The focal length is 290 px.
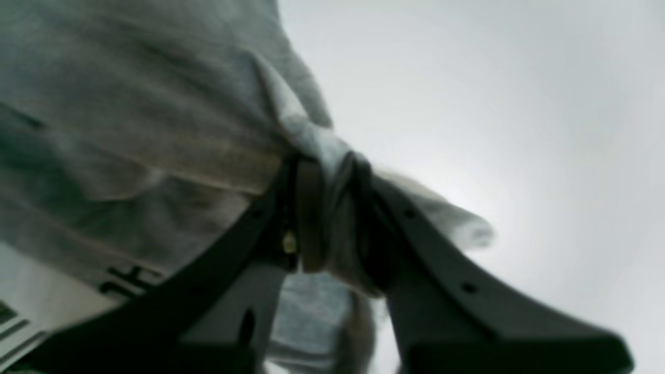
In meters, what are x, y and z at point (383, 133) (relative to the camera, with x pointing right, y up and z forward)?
(0.033, 0.035, 0.186)

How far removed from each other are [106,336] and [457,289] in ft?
0.20

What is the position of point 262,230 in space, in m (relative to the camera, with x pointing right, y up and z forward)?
(-0.019, -0.012, 0.077)

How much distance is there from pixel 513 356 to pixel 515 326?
0.01 metres

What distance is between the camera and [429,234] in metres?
0.08

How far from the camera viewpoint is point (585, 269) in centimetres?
20.2

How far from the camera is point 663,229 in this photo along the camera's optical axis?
0.647 feet

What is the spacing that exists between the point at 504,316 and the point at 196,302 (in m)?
0.06

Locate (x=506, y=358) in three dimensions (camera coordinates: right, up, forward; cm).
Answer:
(2.4, -2.4, 3.9)

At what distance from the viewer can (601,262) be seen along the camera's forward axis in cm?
20.2

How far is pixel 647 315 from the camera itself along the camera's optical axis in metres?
0.21

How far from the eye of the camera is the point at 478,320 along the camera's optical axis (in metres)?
0.05

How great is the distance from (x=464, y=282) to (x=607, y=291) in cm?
23.3

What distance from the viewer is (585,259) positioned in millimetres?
201

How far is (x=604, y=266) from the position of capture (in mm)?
203

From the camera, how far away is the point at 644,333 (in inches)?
8.20

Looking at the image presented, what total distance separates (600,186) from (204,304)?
250 millimetres
